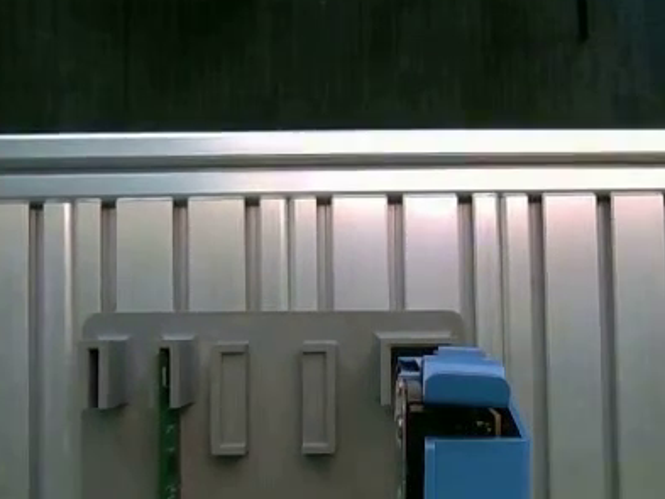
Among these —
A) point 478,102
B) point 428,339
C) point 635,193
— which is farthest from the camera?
point 478,102

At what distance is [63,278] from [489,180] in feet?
0.79

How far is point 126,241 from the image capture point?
385 mm

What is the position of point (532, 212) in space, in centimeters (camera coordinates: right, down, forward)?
(11.4, -2.2, 37.6)

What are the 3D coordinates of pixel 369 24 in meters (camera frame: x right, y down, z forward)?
(0.070, -0.406, 1.249)

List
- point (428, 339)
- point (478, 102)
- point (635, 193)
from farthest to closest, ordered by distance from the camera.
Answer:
point (478, 102) > point (635, 193) > point (428, 339)

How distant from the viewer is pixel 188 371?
35.4 centimetres

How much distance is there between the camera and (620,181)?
0.37m

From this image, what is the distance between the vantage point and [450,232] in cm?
37.4

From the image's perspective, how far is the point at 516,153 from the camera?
37.8 cm

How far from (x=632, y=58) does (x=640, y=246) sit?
3.254 feet

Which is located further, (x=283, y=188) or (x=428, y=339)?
(x=283, y=188)

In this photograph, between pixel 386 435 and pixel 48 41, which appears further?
pixel 48 41

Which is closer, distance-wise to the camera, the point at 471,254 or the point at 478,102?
the point at 471,254

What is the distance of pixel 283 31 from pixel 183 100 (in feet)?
0.72

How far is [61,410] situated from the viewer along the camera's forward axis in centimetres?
37.5

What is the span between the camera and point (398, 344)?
330 millimetres

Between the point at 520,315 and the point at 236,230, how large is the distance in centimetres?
16.5

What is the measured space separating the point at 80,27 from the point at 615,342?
1191mm

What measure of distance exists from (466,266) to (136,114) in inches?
39.65

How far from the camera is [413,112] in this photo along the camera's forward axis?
4.005 ft

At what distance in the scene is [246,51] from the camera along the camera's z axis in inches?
49.53

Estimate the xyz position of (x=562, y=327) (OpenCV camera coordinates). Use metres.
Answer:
(0.129, 0.043, 0.364)
